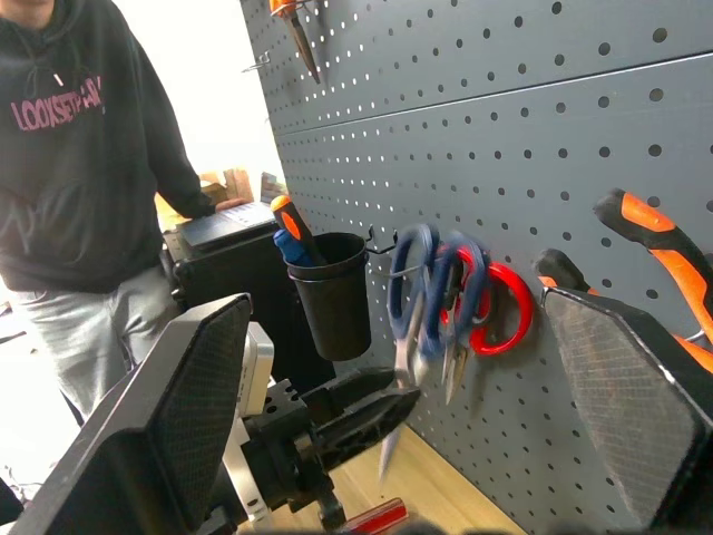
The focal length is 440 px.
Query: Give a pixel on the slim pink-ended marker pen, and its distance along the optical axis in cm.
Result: I can't see the slim pink-ended marker pen here.
